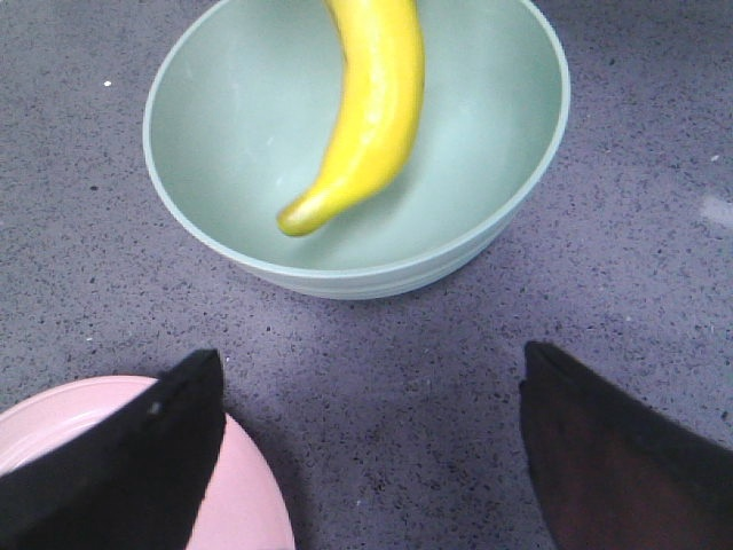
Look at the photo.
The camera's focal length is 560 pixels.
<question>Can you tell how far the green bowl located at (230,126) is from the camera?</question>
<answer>30.9 cm</answer>
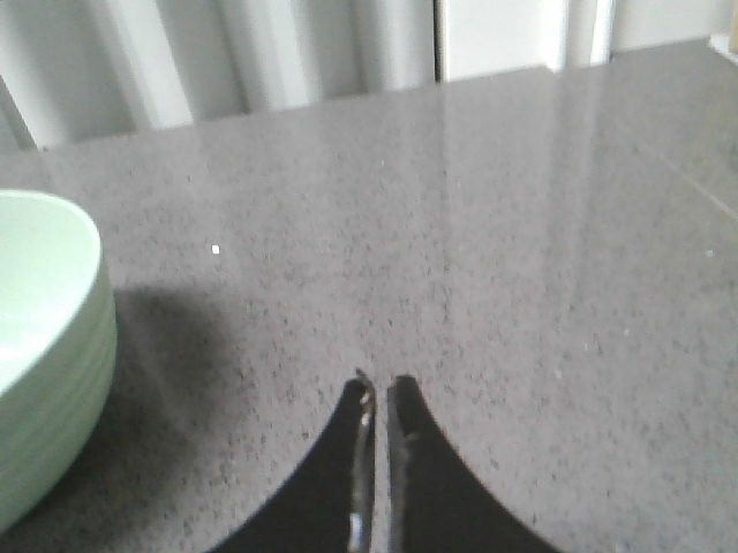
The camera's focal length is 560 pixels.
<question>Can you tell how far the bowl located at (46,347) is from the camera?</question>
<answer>19.9 cm</answer>
